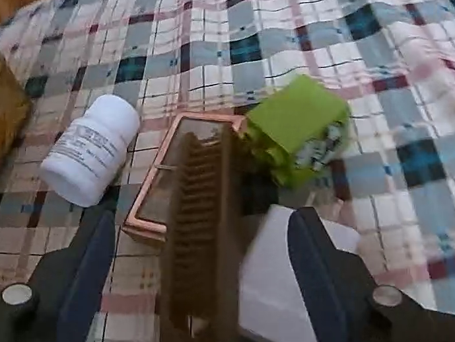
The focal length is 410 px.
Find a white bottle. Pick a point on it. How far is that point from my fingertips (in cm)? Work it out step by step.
Where the fingertips would meet: at (201, 222), depth ≈ 12.9 cm
White bottle: at (86, 157), depth ≈ 19.0 cm
Ahead = object depth − fingertip depth = 19.0 − 12.9 = 6.1 cm
Right of the fingertips ≈ -5.5 cm
Down from the fingertips ≈ -1.4 cm
Straight-line distance = √(ahead² + right² + down²) = √(6.1² + (-5.5)² + (-1.4)²) = 8.3 cm
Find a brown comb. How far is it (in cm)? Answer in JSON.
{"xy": [199, 262], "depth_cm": 13.7}
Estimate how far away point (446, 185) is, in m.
0.158
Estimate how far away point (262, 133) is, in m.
0.176
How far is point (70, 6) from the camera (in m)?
0.356
